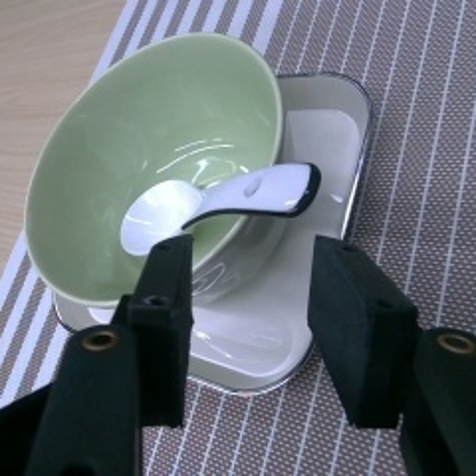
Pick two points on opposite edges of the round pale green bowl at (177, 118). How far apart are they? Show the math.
Physical size ≈ 12.2 cm
Edge pixels: (33, 259), (258, 55)
Size in pixels = sqrt((258 - 33)^2 + (259 - 55)^2) = 304 px
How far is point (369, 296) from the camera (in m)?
0.075
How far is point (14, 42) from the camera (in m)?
0.435
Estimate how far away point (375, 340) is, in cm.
7.3
